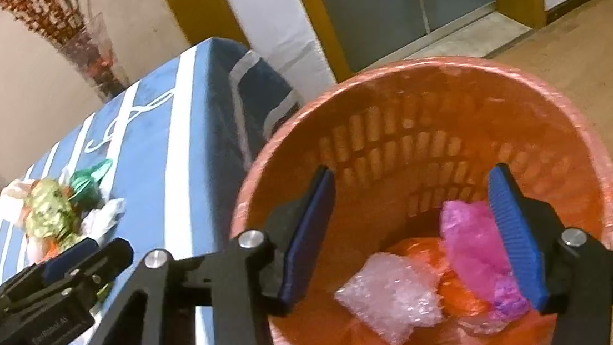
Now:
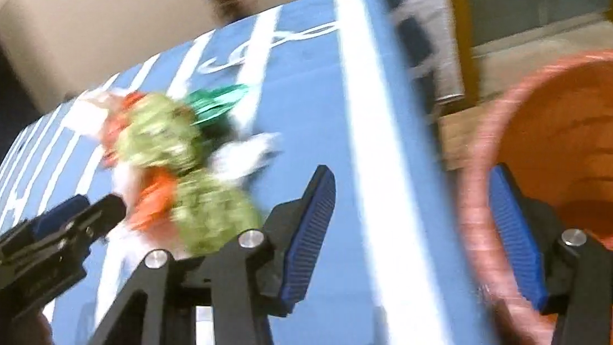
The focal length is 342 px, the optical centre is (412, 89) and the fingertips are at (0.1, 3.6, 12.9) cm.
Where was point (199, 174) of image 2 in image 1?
[70, 237]
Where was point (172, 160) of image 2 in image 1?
[54, 231]
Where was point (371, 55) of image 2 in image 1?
[187, 118]
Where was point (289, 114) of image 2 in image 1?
[132, 180]
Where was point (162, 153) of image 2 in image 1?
[49, 226]
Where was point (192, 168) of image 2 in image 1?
[65, 234]
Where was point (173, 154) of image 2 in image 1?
[54, 226]
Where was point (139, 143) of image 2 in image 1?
[37, 221]
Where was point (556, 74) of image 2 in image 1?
[321, 105]
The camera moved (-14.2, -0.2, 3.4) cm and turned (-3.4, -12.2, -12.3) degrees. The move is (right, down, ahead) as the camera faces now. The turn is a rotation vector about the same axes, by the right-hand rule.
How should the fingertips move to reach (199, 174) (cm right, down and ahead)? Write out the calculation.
Match in image 1: (70, 237)
Lens distortion: too large to triangulate
Depth ≈ 20.7 cm
Right of the camera ≈ -15.4 cm
Down from the camera ≈ 6.1 cm
From the fingertips = (right, down, depth) − fingertips = (-15.4, 6.1, 20.7) − (0.1, 3.6, 12.9) = (-15.5, 2.5, 7.8) cm
Is that point where the fingertips would close? no
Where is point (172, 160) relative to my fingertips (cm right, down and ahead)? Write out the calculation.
Match in image 1: (54, 231)
Lens distortion: too large to triangulate
Depth ≈ 20.3 cm
Right of the camera ≈ -17.7 cm
Down from the camera ≈ 5.3 cm
From the fingertips = (right, down, depth) − fingertips = (-17.7, 5.3, 20.3) − (0.1, 3.6, 12.9) = (-17.8, 1.7, 7.4) cm
Is that point where the fingertips would close? no
